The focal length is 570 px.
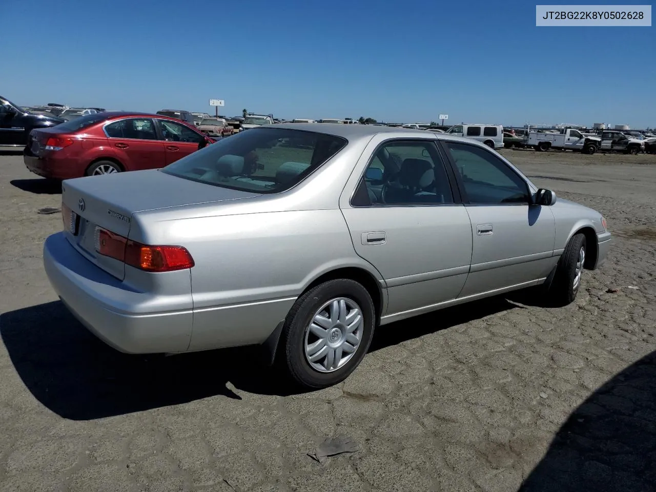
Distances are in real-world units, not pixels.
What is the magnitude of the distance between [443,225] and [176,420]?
2.08 meters

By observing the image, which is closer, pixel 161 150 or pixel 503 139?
pixel 161 150

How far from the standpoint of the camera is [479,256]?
4.13 meters

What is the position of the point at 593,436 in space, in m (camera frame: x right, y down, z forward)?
(1.45, 1.04, 3.12)

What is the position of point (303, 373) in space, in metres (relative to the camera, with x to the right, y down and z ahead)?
(-0.14, 0.73, 3.27)

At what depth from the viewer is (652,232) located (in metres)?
9.26

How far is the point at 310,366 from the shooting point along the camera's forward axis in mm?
3305

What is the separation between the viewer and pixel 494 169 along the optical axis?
4625mm

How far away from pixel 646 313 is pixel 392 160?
2.98m

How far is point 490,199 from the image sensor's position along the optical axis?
4.42 m

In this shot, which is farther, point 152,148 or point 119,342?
point 152,148

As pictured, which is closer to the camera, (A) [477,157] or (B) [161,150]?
(A) [477,157]

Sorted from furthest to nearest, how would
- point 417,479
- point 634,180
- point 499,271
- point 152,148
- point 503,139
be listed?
point 503,139, point 634,180, point 152,148, point 499,271, point 417,479

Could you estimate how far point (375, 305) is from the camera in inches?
144

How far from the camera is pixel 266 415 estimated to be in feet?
10.3

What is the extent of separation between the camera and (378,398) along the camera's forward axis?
3.42 m

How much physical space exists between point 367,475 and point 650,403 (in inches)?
78.1

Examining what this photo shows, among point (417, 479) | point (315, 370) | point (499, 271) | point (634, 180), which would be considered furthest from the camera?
point (634, 180)

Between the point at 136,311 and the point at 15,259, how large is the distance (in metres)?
3.83

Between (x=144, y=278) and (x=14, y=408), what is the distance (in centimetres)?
113

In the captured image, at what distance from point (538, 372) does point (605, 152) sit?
46110 mm

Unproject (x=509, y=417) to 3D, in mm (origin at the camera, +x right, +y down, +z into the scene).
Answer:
(1040, 984, 3279)

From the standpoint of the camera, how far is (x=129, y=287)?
281 centimetres
